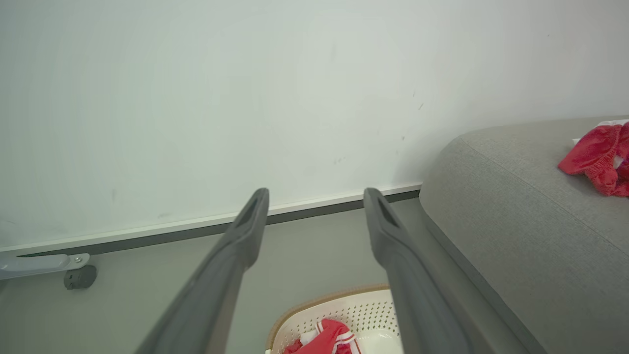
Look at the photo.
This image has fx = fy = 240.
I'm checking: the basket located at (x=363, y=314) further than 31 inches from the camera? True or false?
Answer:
False
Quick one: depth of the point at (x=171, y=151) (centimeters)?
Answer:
53.1 centimeters
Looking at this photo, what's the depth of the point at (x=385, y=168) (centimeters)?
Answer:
73.5 centimeters
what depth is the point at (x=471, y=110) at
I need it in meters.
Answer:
0.694 meters
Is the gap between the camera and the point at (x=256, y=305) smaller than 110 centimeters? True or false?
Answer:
True
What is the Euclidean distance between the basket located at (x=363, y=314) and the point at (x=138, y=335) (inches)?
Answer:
18.5 inches
